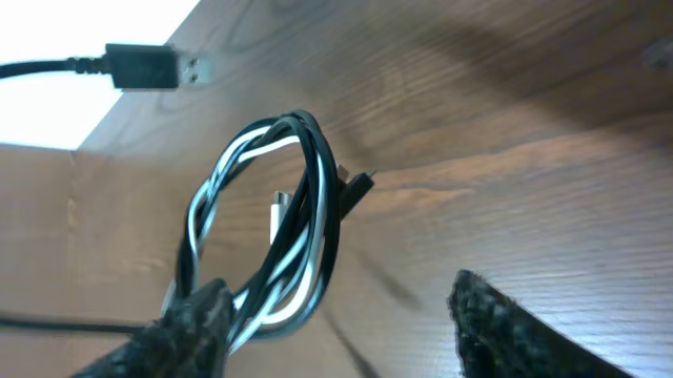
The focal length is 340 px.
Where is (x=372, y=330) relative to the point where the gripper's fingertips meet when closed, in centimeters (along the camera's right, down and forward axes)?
(3.1, 7.7, 17.1)

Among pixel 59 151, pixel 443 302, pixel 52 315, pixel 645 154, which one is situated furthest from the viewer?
pixel 59 151

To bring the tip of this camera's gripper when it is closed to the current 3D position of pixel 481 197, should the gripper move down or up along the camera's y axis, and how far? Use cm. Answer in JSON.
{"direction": "up", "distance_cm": 2.8}

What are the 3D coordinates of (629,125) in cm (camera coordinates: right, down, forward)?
(15.1, -3.2, 17.2)

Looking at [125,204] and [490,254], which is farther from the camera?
[125,204]

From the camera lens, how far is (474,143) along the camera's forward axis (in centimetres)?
22.2

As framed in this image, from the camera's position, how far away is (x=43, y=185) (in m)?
0.826

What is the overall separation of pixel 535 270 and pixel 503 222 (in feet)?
0.106

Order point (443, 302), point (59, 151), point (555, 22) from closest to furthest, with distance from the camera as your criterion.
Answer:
1. point (555, 22)
2. point (443, 302)
3. point (59, 151)

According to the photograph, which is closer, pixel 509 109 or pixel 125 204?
pixel 509 109

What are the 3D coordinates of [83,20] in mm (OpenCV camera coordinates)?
(-355, -238, 479)

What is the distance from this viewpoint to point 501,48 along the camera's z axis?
0.214 meters

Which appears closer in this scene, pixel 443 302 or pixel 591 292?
pixel 591 292

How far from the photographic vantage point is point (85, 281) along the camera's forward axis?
0.750 meters

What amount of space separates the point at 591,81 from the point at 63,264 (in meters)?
1.043

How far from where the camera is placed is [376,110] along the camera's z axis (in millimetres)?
273

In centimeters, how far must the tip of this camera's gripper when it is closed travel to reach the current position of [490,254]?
15.3

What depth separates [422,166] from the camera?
9.67 inches

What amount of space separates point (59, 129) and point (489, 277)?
94.9cm

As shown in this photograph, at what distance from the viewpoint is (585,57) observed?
0.609 ft

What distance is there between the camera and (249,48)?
0.391 metres

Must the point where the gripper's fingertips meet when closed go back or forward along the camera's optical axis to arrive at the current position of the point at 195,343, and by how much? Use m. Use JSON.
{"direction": "back", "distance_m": 0.021}

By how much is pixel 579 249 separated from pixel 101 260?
0.798 meters

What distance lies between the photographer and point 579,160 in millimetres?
185

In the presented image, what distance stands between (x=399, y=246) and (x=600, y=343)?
12.5 centimetres

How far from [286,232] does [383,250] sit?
15.5 centimetres

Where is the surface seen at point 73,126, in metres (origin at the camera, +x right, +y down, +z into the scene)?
(-0.597, -0.140, 0.775)
